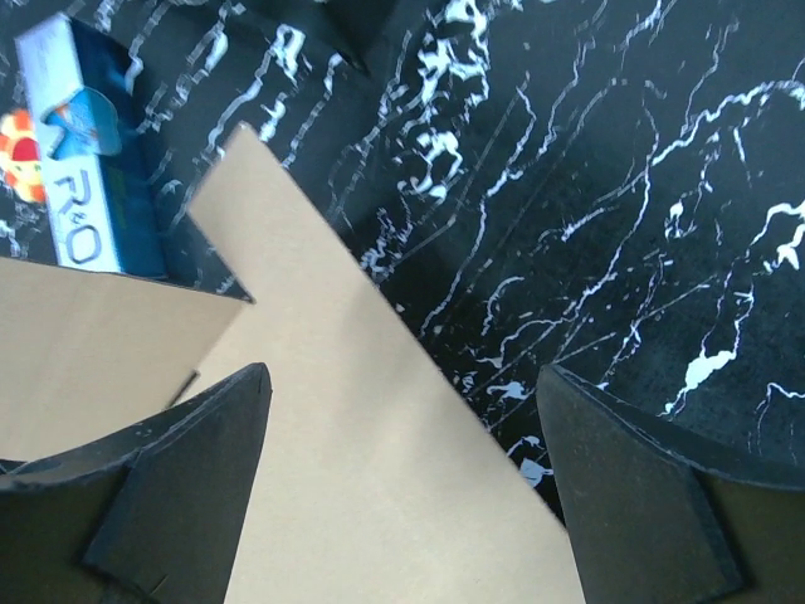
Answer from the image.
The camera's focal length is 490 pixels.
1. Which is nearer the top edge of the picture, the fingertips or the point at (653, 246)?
the point at (653, 246)
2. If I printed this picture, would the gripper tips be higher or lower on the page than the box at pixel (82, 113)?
lower
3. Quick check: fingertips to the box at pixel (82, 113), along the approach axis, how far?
about 9.0 in
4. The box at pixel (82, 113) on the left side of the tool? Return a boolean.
true
